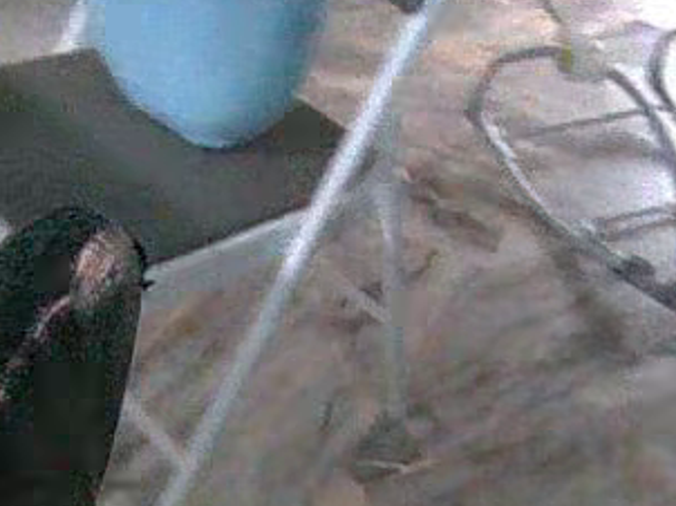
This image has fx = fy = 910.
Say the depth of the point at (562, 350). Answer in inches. 49.0 inches
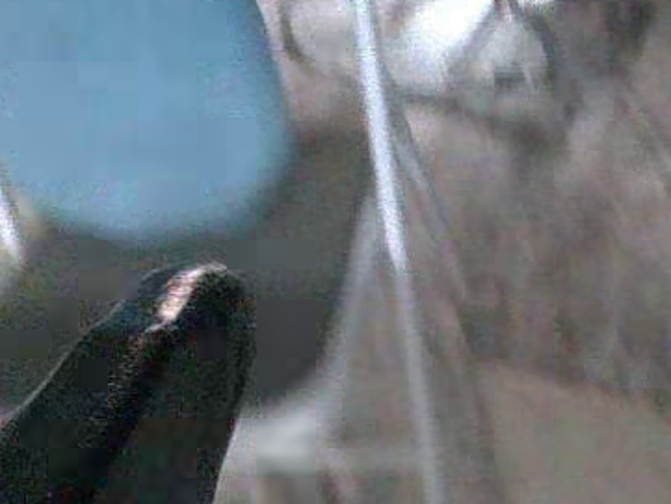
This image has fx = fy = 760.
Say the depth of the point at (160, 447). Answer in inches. 3.0 inches
